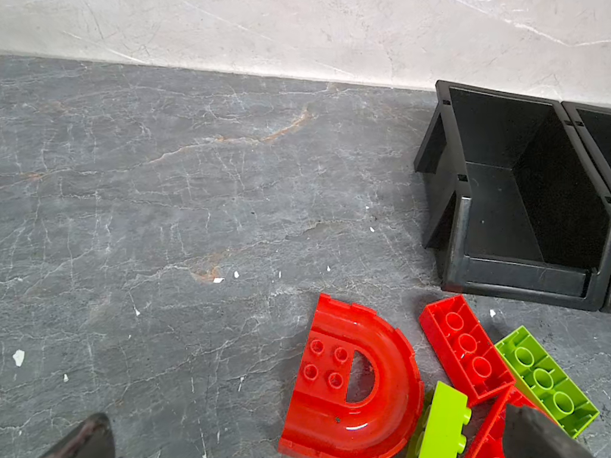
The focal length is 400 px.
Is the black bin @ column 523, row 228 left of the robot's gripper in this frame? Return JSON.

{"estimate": false}

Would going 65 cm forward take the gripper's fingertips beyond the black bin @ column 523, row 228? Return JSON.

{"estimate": true}

